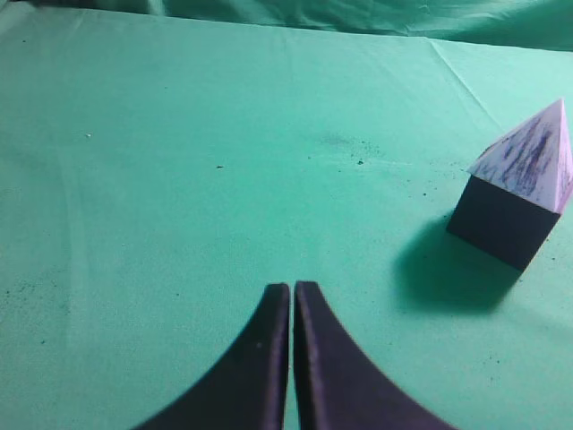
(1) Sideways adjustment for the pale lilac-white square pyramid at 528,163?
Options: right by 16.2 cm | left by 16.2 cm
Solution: right by 16.2 cm
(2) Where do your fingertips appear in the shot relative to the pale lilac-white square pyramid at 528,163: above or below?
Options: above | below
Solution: below
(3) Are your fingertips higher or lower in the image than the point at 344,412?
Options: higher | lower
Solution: higher
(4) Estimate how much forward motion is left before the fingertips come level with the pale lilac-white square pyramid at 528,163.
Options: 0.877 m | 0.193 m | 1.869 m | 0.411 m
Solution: 0.193 m
